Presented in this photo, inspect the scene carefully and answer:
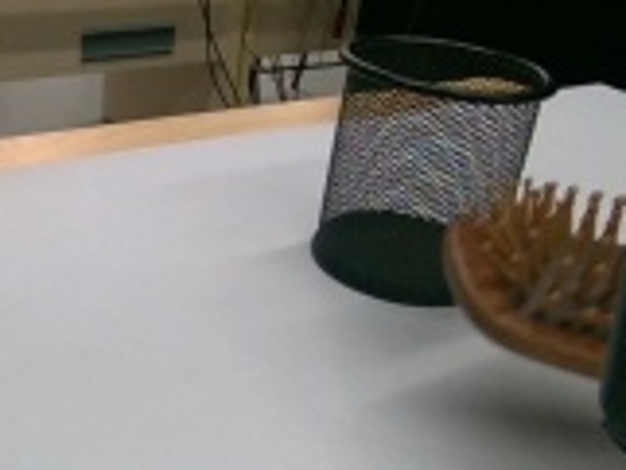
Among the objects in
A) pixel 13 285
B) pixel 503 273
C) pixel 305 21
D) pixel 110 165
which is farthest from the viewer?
pixel 305 21

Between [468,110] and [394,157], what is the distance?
35 mm

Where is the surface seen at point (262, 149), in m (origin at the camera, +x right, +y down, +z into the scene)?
(-0.033, -0.054, 0.536)

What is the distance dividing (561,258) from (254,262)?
15.0 cm

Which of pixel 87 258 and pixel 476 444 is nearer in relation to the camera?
pixel 476 444

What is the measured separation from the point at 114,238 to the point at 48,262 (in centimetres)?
4.0

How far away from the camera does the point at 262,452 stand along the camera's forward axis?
0.928 feet

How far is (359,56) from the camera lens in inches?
15.51

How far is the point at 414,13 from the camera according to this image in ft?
5.254

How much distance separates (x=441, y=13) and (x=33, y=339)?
1.407 metres

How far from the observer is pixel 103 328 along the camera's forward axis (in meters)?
0.331

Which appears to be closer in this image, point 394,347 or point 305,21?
point 394,347

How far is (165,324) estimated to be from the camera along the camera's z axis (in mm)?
341

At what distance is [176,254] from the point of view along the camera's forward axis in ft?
1.293

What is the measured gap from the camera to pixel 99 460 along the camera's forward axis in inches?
10.39

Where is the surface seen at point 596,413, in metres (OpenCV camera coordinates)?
(0.099, 0.065, 0.339)

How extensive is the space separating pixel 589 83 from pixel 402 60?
4.453 feet

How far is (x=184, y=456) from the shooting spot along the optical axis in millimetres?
274

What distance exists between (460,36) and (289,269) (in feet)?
4.433

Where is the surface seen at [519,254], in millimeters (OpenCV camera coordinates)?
(65, 6, 299)

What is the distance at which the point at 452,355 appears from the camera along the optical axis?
1.175 feet

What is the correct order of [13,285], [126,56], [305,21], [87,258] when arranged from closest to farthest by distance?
[13,285]
[87,258]
[126,56]
[305,21]

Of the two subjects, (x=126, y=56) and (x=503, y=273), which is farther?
(x=126, y=56)
